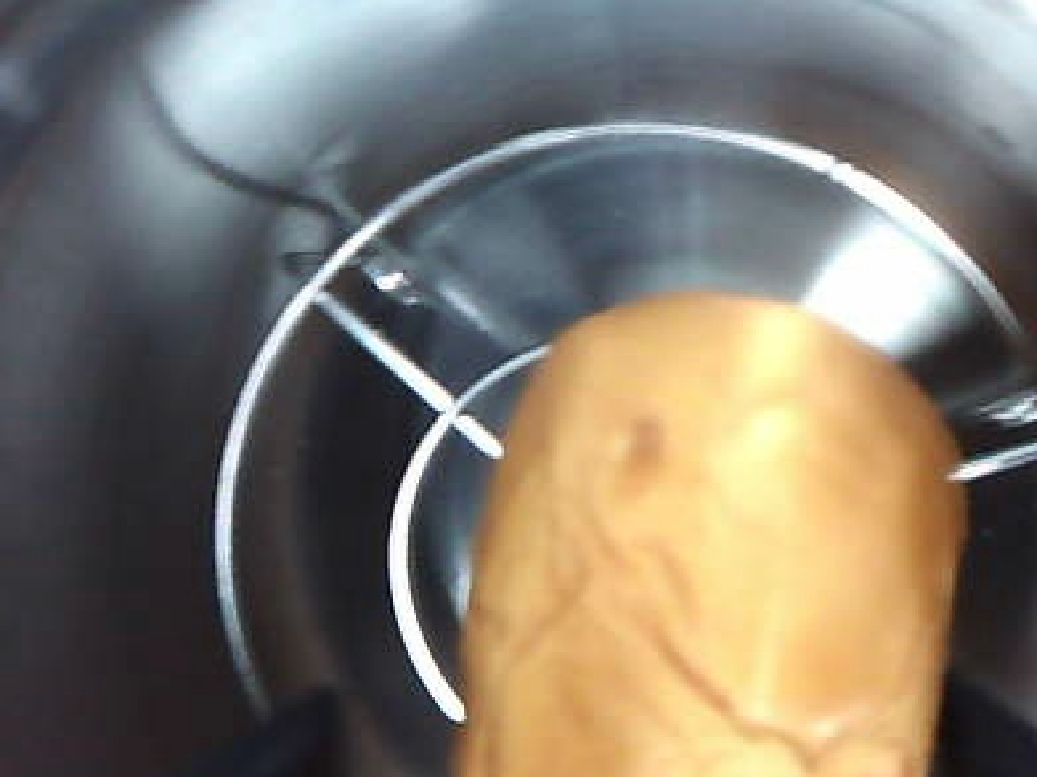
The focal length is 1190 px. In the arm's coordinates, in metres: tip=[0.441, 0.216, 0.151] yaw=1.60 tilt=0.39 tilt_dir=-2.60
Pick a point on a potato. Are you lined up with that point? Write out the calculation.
Potato: pixel (698, 706)
Going straight down, the gripper lands at: (646, 723)
Gap right in the image ≈ 0.008 m
Gap up in the image ≈ 0.008 m
Image right, in the arm's axes = (cos(yaw), sin(yaw)) = (cos(1.60), sin(1.60)) = (-0.029, 1.000)
Image up, in the arm's axes = (-sin(yaw), cos(yaw)) = (-1.000, -0.029)
Move = gap right · image right + gap up · image up = 0.008 · (-0.029, 1.000) + 0.008 · (-1.000, -0.029) = (-0.008, 0.008) m
Goal = tip + move = (0.441, 0.216) + (-0.008, 0.008) = (0.433, 0.224) m
Length of the move = √((-0.008)² + 0.008²) = 0.011 m
Lined up (within 0.02 m)? 0.011 < 0.02, so yes
